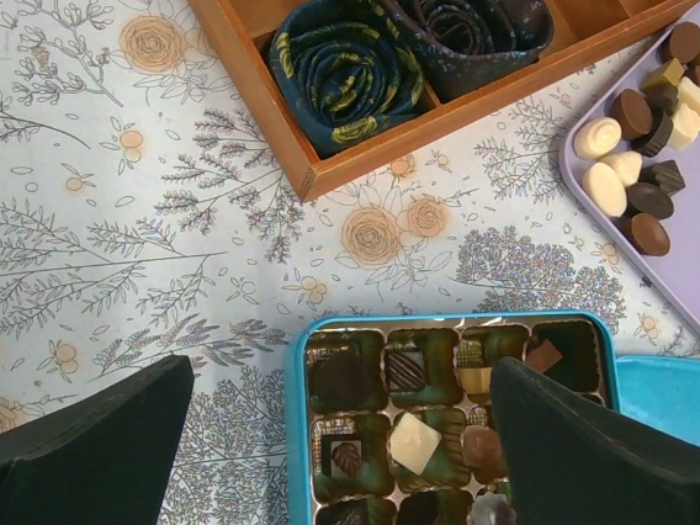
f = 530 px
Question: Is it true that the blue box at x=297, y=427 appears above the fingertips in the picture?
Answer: No.

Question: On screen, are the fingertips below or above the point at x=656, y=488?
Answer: Above.

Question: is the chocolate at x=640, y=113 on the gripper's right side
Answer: Yes.

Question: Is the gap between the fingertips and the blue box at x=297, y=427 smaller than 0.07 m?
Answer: No.

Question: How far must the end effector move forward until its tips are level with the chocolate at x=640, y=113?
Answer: 26.6 cm.

